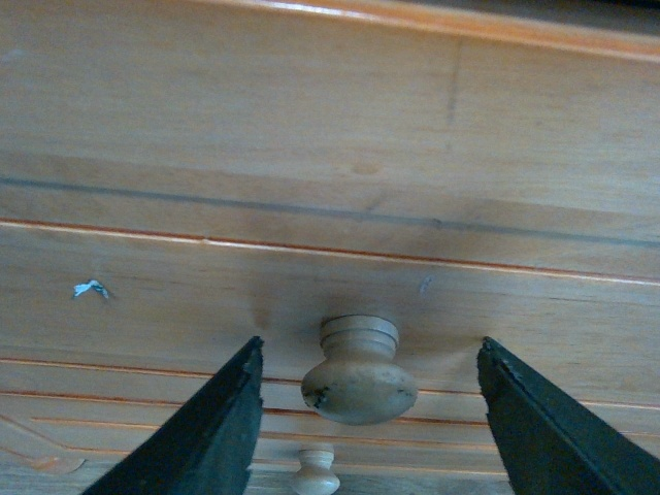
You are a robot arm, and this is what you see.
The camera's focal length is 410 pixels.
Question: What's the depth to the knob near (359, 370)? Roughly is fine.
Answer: 81 millimeters

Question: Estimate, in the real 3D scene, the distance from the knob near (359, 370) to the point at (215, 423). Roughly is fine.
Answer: 28 millimeters

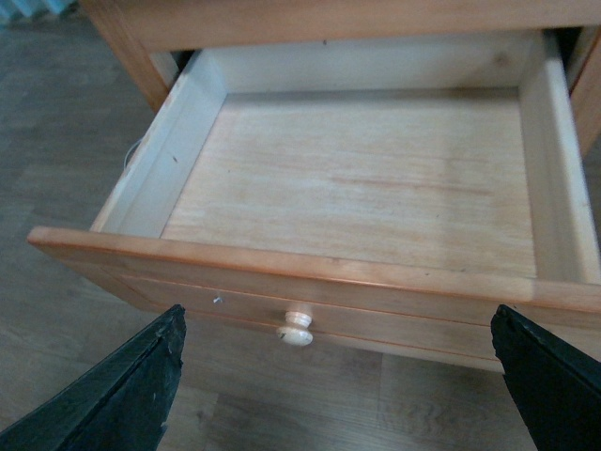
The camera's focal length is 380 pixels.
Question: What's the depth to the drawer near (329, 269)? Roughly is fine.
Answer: 202 millimeters

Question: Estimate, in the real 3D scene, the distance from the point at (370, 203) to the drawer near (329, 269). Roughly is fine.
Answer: 158 millimeters

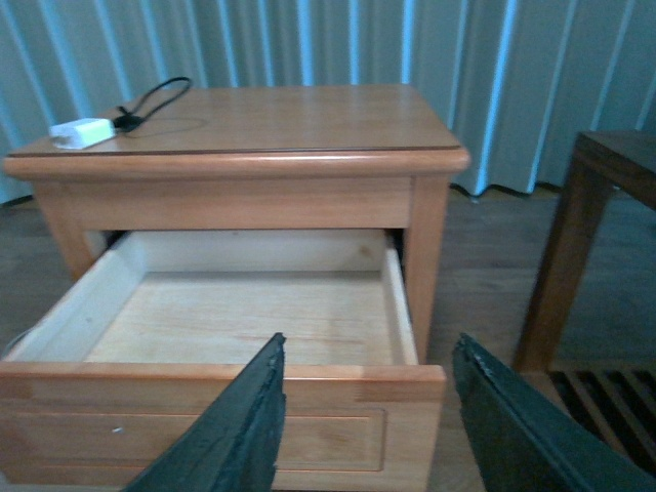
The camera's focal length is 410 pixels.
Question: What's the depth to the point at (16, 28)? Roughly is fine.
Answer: 1182 millimeters

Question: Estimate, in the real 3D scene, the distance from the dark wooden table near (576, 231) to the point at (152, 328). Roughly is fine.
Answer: 559 millimeters

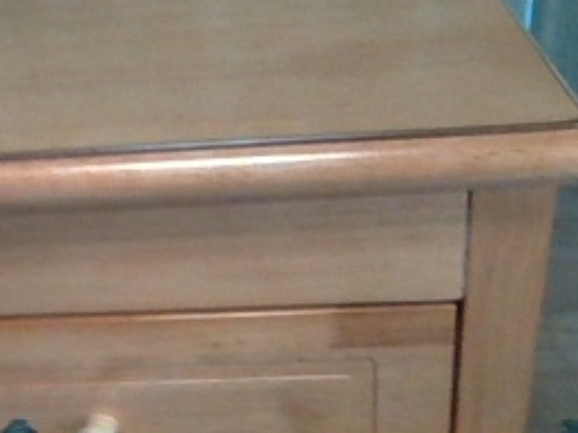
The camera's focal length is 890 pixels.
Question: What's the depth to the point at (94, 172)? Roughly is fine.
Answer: 381 millimeters

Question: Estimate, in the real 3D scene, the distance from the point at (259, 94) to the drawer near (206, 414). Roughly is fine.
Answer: 170 millimeters

